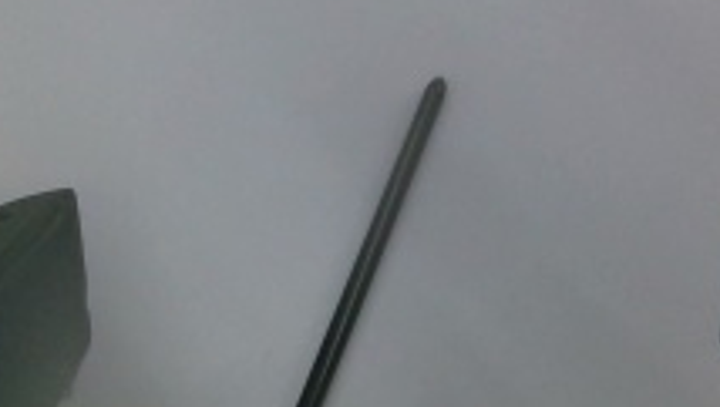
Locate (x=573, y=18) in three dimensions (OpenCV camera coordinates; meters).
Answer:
(0.060, -0.052, 0.206)

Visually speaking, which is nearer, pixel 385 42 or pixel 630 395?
pixel 630 395

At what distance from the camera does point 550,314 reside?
18.5cm

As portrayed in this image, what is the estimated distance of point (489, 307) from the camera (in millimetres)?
186

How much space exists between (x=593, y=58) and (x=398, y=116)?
5.6cm

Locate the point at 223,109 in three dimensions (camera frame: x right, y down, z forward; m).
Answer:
(-0.038, -0.026, 0.201)

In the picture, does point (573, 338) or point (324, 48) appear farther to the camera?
point (324, 48)

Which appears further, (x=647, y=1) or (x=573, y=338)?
(x=647, y=1)

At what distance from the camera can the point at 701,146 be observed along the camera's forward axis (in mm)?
195

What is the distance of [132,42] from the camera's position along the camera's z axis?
0.21 m

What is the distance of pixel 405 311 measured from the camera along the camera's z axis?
186mm

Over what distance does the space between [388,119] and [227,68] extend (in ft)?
0.16

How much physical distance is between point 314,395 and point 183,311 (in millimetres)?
40

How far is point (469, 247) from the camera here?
0.19 metres

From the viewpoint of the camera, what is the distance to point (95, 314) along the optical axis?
0.19 metres

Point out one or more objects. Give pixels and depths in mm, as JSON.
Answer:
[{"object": "handle", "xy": [351, 290], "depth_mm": 185}]

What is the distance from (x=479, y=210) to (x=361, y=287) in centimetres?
3.7

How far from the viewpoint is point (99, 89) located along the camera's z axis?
20.4cm
